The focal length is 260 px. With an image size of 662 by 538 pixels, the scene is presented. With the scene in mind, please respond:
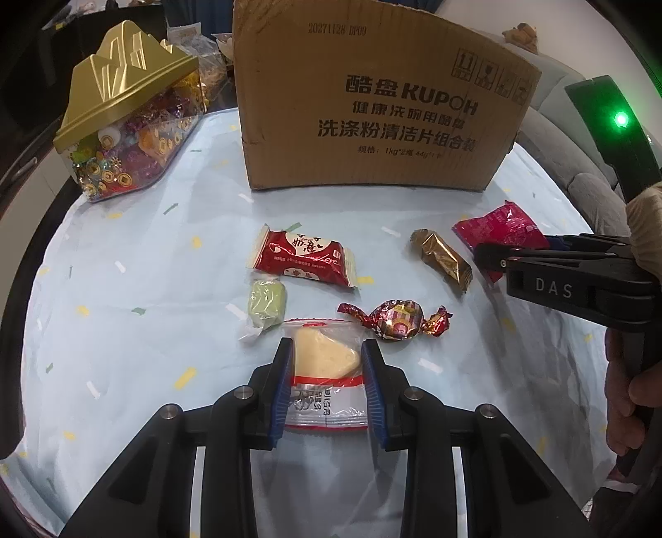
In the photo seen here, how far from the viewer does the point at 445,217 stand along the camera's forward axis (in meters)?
0.193

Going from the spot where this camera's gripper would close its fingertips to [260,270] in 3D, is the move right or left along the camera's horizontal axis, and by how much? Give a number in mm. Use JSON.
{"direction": "left", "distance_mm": 39}

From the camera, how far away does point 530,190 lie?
0.810ft

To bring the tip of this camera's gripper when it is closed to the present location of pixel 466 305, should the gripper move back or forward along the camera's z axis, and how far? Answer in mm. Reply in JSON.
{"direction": "forward", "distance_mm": 19}

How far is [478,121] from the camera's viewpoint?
14.7 cm

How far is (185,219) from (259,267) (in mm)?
89

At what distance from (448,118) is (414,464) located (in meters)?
0.206

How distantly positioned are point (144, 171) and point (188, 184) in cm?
5.8

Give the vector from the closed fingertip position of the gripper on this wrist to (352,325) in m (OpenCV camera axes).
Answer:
(0.013, -0.011, 0.002)

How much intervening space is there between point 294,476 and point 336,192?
0.638 feet

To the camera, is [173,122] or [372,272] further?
[173,122]

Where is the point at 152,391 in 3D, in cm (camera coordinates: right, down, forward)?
(-9.8, 6.1, 10.7)

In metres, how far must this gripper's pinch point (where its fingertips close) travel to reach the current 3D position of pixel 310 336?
0.015

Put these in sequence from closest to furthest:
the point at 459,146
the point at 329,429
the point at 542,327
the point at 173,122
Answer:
1. the point at 329,429
2. the point at 542,327
3. the point at 459,146
4. the point at 173,122

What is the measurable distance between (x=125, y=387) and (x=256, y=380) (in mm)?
100

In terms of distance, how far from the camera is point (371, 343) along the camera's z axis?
111 mm

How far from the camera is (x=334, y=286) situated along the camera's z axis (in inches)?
5.93

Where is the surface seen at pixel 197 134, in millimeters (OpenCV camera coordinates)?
(-166, -185, 251)

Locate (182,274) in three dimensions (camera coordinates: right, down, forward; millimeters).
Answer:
(-95, -5, 147)

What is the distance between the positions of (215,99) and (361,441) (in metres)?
0.526

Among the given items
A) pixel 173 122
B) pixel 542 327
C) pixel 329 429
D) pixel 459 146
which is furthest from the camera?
pixel 173 122

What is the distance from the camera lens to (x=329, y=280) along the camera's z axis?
5.72 inches

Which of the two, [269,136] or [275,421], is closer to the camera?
[275,421]

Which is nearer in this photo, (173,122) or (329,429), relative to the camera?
(329,429)

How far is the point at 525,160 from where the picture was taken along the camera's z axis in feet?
0.978

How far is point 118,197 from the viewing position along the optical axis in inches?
7.39

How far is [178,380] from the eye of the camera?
0.370 ft
